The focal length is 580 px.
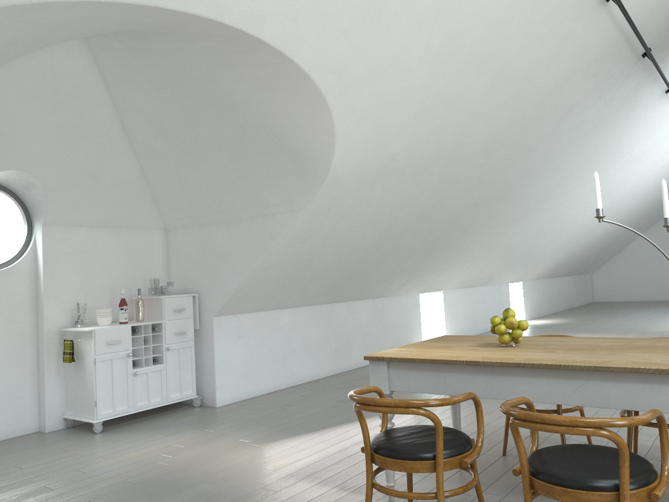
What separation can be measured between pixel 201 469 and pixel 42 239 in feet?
9.06

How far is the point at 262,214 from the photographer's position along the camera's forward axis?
5545 mm

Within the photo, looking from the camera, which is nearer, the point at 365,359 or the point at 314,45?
the point at 365,359

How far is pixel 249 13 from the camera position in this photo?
3.19 meters

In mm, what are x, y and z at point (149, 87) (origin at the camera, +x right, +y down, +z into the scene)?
(-1446, -1141, 4538)

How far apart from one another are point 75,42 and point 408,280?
5.62 meters

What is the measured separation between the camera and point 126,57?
4.29 metres

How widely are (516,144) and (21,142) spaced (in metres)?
5.09

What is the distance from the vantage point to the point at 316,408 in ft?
18.3

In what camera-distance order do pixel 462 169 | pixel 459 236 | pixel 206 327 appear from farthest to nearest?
pixel 459 236 > pixel 462 169 > pixel 206 327

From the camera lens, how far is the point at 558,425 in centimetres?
195

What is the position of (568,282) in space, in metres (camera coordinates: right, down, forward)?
(6.64, 1.39, 16.42)

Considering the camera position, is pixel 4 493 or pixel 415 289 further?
pixel 415 289

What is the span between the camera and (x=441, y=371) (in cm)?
296

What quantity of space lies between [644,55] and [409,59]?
3.93m

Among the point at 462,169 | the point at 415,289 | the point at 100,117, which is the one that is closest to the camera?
the point at 100,117

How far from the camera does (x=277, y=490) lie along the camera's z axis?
11.3ft

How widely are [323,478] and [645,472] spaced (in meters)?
2.04

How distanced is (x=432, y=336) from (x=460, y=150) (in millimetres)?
18312

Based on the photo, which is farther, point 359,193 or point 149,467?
point 359,193

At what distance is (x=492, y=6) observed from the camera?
4.37 meters

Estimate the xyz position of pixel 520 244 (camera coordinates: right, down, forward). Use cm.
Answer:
(339, 20, 1056)

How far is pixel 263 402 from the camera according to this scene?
19.5ft
